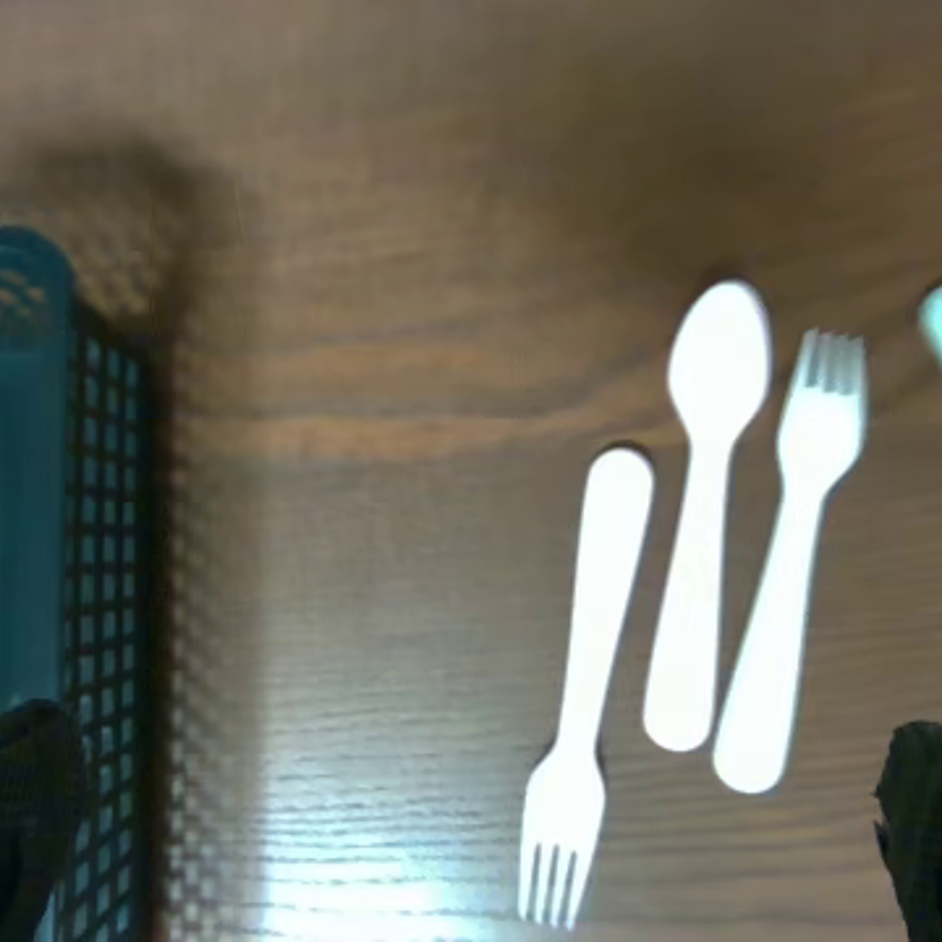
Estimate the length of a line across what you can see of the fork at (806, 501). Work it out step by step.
True size ≈ 16.0 cm
Endpoints: (748, 792), (840, 338)
Apparent size = √((840 - 748)² + (792 - 338)²) = 463 px
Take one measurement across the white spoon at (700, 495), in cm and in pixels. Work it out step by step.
True size ≈ 16.4 cm
Endpoints: (665, 746), (732, 280)
Apparent size = √((732 - 665)² + (746 - 280)²) = 471 px
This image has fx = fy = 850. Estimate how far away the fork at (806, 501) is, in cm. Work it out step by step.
Depth = focal length × true size / apparent size = 850 × 16.0 / 463 = 29.4 cm
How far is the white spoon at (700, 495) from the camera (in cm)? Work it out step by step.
Depth = focal length × true size / apparent size = 850 × 16.4 / 471 = 29.6 cm
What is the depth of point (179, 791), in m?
0.30
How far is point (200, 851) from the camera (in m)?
0.30
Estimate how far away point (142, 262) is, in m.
0.33
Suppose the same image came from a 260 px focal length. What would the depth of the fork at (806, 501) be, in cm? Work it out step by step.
Depth = focal length × true size / apparent size = 260 × 16.0 / 463 = 9.0 cm
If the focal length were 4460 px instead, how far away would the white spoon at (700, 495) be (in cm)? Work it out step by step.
Depth = focal length × true size / apparent size = 4460 × 16.4 / 471 = 155.3 cm
